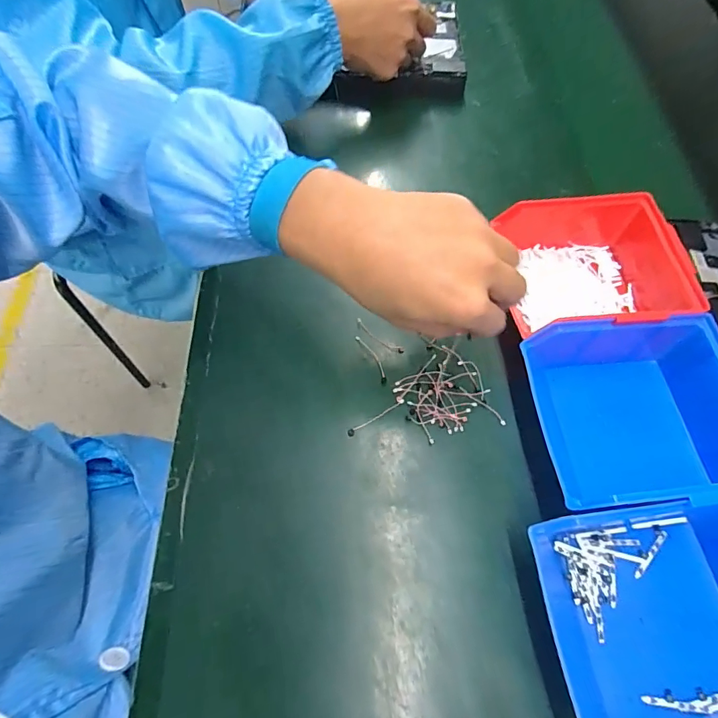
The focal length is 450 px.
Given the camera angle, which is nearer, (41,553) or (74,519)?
(41,553)

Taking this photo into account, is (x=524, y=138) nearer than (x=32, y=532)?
No

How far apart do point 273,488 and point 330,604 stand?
83 mm

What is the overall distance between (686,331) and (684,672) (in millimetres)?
219

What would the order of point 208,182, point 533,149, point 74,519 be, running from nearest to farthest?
1. point 208,182
2. point 74,519
3. point 533,149

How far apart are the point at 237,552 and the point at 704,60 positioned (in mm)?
1897

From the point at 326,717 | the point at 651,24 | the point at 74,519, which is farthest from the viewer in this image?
the point at 651,24

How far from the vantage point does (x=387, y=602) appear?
0.29 meters

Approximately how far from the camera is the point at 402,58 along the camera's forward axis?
17.17 inches

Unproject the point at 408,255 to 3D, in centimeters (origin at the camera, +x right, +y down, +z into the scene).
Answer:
(2.6, -5.5, 23.1)

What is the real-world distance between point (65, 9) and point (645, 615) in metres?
0.59

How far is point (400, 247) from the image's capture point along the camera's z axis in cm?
23.1

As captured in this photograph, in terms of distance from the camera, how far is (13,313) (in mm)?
1179

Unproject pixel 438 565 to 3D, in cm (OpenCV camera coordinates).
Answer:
(5.3, 13.6, 29.9)

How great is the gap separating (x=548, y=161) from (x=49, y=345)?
47.49 inches

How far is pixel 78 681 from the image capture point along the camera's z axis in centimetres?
30.4

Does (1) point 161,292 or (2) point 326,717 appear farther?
(1) point 161,292

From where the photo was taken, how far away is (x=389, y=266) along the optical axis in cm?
23.2

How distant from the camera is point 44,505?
0.32 meters

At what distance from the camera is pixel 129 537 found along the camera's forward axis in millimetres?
408

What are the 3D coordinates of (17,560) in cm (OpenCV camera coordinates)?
(-20.7, 12.2, 28.6)

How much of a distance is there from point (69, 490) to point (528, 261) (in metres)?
0.41

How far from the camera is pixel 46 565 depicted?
0.30 m
